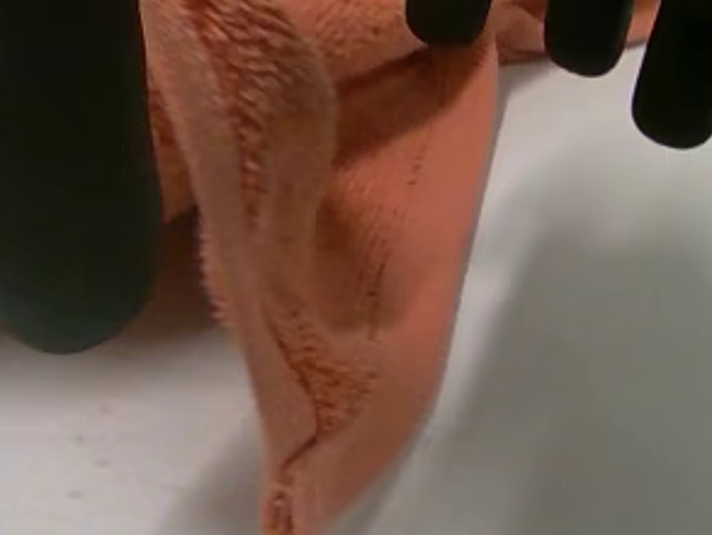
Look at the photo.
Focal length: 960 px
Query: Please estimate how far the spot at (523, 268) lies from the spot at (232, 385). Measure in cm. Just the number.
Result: 6.4
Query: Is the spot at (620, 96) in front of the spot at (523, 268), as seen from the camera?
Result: No
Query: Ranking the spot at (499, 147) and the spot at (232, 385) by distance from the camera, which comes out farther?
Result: spot at (499, 147)
